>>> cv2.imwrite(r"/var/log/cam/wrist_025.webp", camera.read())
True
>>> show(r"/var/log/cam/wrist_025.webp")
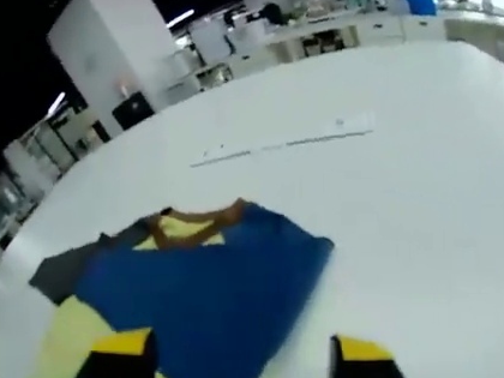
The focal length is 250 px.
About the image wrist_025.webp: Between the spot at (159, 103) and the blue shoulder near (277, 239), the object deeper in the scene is the spot at (159, 103).
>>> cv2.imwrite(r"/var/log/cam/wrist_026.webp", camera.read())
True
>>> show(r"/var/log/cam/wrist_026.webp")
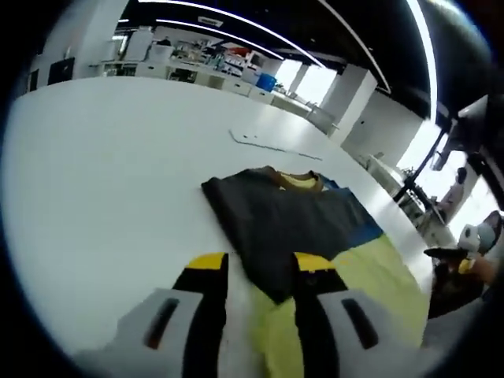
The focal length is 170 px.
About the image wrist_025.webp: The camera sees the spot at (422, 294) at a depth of 126 millimetres.
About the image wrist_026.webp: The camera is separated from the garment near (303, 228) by 201 millimetres.
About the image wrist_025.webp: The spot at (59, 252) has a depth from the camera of 437 millimetres.
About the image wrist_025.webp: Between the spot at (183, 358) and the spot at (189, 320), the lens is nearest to the spot at (183, 358).
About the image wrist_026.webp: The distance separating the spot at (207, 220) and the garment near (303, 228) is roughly 117 millimetres.
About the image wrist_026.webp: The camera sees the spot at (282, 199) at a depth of 232 millimetres.
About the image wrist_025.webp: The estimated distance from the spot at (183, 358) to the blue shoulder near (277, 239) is 125 millimetres.
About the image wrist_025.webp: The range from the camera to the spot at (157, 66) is 2496 millimetres.
